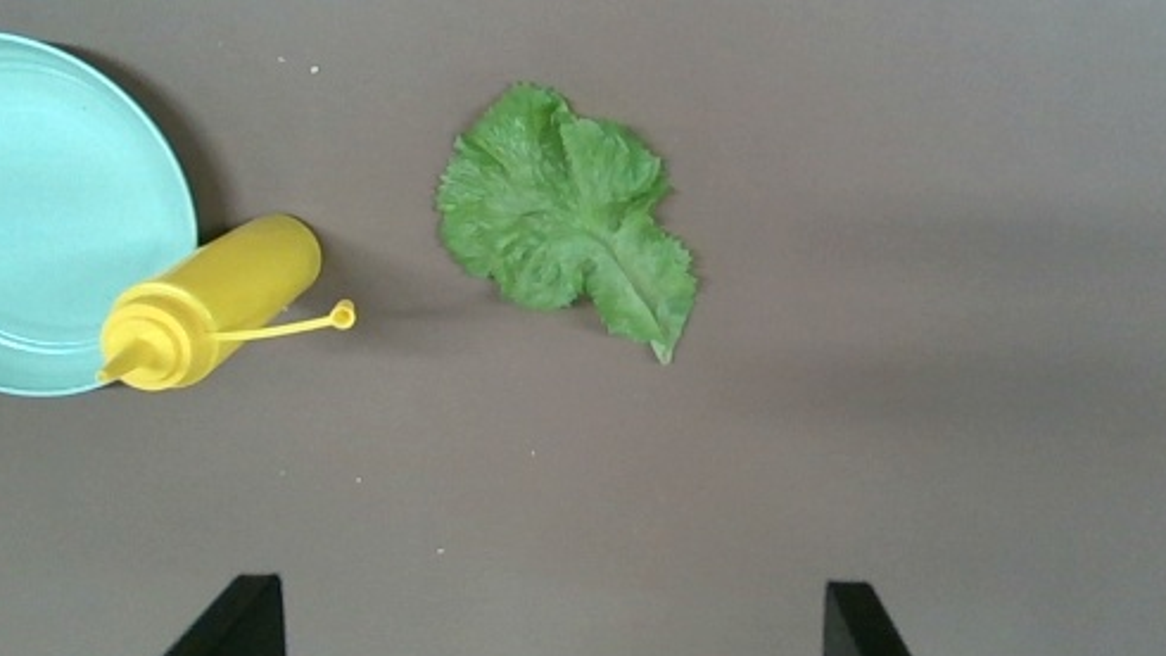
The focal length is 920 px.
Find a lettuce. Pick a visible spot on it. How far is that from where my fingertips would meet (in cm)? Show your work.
Where the fingertips would meet: at (563, 602), depth ≈ 16.4 cm
Lettuce: at (561, 219), depth ≈ 49.7 cm
Forward = object depth - fingertip depth = 49.7 - 16.4 = 33.3 cm
Right of the fingertips ≈ -2.3 cm
Down from the fingertips ≈ -8.6 cm
Straight-line distance = √(forward² + right² + down²) = √(33.3² + (-2.3)² + (-8.6)²) = 34.5 cm
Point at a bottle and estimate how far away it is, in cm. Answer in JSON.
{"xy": [212, 307], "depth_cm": 38.4}
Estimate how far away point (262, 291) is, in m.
0.426
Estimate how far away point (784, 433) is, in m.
0.542
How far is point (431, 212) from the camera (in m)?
0.507
